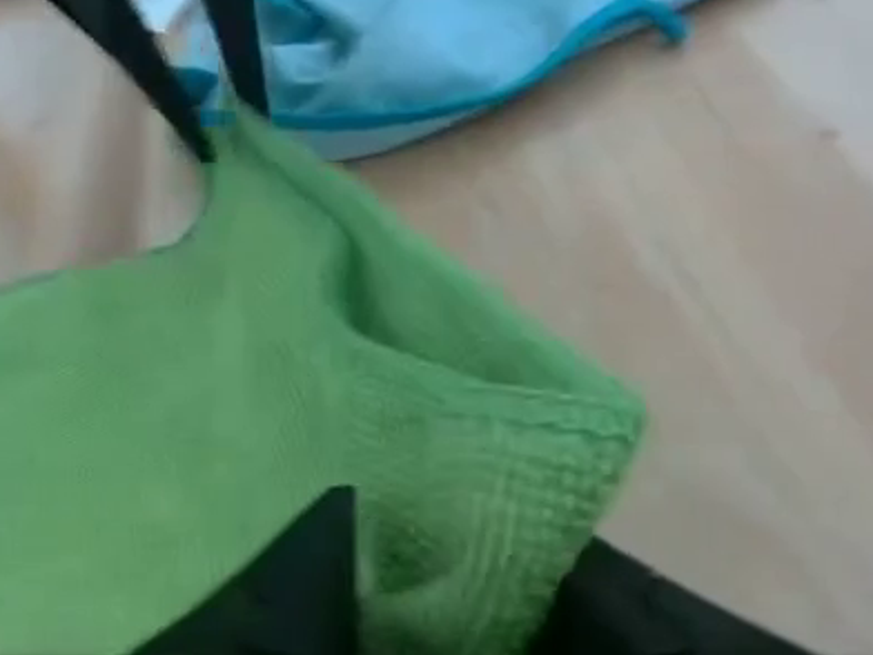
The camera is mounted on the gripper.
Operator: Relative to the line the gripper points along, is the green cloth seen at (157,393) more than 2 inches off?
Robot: Yes.
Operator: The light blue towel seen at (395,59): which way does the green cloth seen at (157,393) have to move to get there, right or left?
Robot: Right.
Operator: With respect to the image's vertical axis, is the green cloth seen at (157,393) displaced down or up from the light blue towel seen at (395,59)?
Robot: Down.
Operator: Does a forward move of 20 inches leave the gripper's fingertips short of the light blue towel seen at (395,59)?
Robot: No.
